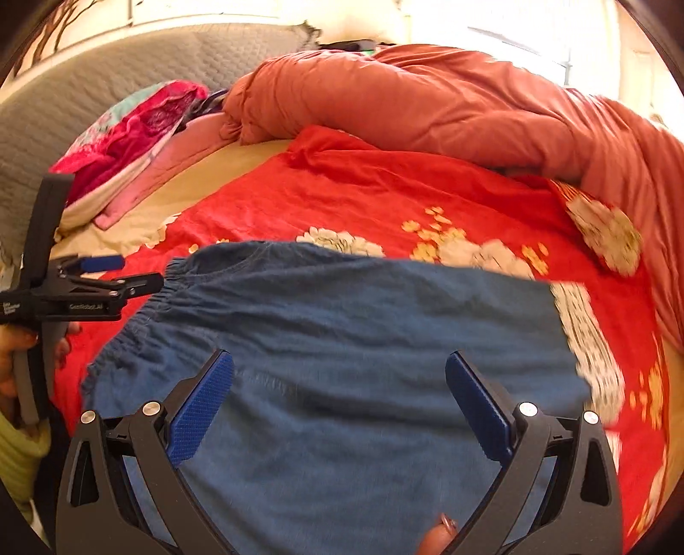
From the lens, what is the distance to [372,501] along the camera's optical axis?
120 millimetres

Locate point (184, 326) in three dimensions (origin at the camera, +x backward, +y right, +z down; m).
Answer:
(-0.213, -0.146, 0.043)

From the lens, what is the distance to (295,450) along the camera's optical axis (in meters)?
0.14

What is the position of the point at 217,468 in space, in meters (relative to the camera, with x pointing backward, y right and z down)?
(-0.127, -0.081, 0.125)

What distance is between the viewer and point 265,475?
0.13 m

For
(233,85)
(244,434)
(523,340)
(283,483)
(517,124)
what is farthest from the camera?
(233,85)

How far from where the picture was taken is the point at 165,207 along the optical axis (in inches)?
17.62

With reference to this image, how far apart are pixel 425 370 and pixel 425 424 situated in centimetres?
4.2

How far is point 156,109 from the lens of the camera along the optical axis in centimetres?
49.6

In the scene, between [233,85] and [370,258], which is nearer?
[370,258]

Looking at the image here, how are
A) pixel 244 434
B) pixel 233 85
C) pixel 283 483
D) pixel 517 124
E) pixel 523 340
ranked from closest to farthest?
pixel 283 483
pixel 244 434
pixel 523 340
pixel 517 124
pixel 233 85

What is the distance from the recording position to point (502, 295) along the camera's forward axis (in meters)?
0.24

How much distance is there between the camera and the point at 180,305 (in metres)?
0.22

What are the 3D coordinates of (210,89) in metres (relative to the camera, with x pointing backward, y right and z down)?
(-0.849, -0.592, -0.871)

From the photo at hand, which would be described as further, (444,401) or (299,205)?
(299,205)

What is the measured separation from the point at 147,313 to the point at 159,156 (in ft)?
2.02

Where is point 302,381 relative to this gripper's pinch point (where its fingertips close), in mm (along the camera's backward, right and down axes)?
(-47, -28, 36)

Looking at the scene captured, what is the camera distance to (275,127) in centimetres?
61.2

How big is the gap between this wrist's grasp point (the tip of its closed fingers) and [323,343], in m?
0.08

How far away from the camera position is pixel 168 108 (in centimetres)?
53.3

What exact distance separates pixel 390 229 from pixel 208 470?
0.33m

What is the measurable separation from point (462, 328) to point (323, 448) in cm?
15.5

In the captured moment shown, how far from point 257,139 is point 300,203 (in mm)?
439

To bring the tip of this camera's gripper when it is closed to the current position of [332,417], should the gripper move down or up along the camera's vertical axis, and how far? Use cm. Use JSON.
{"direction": "down", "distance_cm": 5.8}

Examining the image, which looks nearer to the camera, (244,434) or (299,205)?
(244,434)

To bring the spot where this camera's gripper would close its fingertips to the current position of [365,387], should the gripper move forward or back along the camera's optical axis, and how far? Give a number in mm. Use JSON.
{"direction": "forward", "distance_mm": 45}

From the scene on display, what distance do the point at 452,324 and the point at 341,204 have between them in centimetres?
24.4
